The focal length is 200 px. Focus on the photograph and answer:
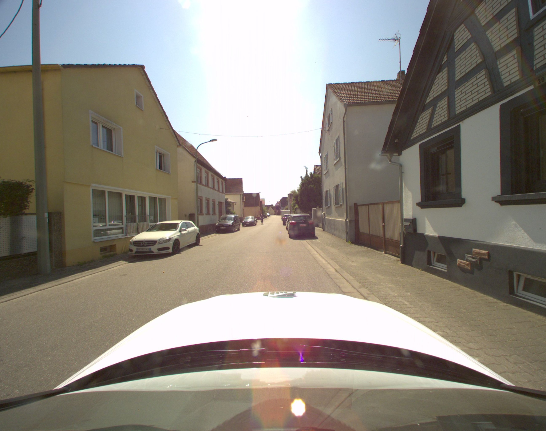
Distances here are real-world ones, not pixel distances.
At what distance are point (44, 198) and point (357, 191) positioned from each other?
11711 millimetres

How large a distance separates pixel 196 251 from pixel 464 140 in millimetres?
9334

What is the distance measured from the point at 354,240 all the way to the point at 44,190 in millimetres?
11640

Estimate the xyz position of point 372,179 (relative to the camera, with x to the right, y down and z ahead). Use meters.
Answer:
(4.77, -1.69, 10.12)

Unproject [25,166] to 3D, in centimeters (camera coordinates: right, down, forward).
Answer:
(-854, -159, 695)

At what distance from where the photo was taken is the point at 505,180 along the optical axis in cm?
324

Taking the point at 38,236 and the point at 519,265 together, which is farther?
the point at 38,236

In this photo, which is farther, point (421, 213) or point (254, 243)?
point (254, 243)

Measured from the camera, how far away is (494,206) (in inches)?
134

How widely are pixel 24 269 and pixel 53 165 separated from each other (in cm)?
341

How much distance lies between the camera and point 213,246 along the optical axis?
1056 cm

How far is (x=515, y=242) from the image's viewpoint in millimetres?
3113

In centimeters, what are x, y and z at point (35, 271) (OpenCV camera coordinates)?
(-719, 169, 608)

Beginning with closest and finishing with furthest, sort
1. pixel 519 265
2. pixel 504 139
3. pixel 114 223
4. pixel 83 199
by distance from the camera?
pixel 519 265, pixel 504 139, pixel 83 199, pixel 114 223

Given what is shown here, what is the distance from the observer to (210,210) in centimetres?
2163

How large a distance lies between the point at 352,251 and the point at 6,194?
1076 centimetres

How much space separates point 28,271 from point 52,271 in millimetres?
524

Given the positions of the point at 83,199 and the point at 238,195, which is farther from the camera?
the point at 238,195

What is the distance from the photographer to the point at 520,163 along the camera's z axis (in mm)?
3125

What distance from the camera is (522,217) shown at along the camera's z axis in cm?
303

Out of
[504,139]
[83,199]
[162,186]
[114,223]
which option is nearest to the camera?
[504,139]

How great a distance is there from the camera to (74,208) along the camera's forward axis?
7.25 m

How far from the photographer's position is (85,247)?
759 cm
